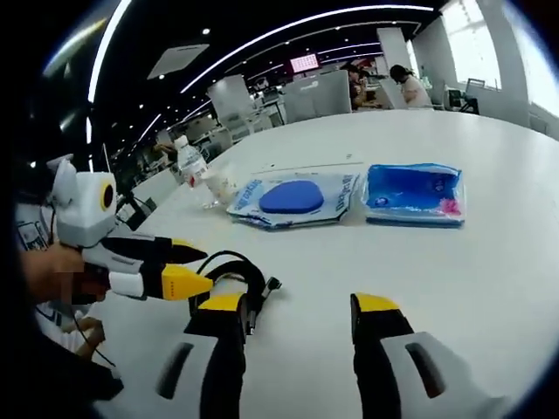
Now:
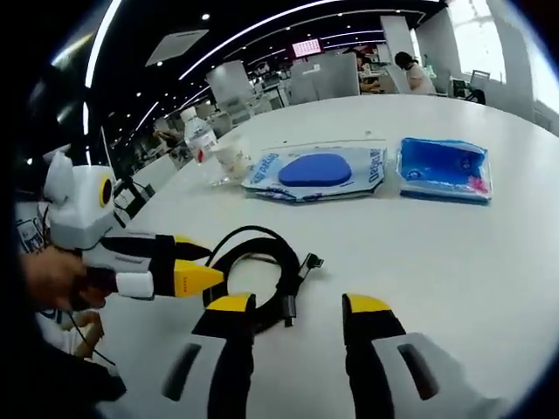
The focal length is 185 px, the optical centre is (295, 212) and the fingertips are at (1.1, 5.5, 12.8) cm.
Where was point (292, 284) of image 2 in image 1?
[257, 302]
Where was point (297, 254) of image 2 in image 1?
[264, 276]
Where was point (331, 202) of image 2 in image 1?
[302, 229]
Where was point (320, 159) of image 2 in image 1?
[297, 186]
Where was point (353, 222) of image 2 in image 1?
[317, 249]
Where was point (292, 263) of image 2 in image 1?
[258, 283]
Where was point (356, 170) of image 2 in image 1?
[328, 197]
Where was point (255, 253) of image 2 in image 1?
[233, 273]
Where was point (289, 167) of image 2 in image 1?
[269, 193]
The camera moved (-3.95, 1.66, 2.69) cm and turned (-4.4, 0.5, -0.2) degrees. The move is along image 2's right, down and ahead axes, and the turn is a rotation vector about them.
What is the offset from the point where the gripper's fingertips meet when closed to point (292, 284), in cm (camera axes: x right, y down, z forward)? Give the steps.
Same point in image 1: (257, 302)
Lens distortion: too large to triangulate
Depth ≈ 15.1 cm
Right of the camera ≈ -0.3 cm
Down from the camera ≈ 6.2 cm
Offset = (right, down, depth) − fingertips = (-0.3, 6.2, 15.1) − (1.1, 5.5, 12.8) = (-1.4, 0.7, 2.3) cm
If I closed now, would that point be between the fingertips? no
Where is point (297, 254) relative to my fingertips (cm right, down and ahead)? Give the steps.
Same point in image 1: (264, 276)
Lens distortion: small
Corrected for the turn = (264, 276) rotated by (4.4, -0.5, 0.2) degrees = (263, 260)
Disparity in x = 263 − 297 = -34 px
Pixels from centre = 263 − 295 = -32 px
Depth = (focal length × move right − pixels from centre × move ahead) ÷ disparity = (185 × (-3.95) − (-32) × 2.69) ÷ (-34) = (-730.75 − (-86.08)) ÷ (-34) = -644.67 ÷ (-34) = 19.0 cm
Right of the camera = (x − centre x) × depth ÷ focal length = (297 − 295) × 19.0 ÷ 185 = 0.2 cm
Down from the camera = (y − centre y) × depth ÷ focal length = (254 − 212) × 19.0 ÷ 185 = 4.3 cm
Offset = (right, down, depth) − fingertips = (0.2, 4.3, 19.0) − (1.1, 5.5, 12.8) = (-0.9, -1.2, 6.2) cm
If I closed now, would that point be between the fingertips? no
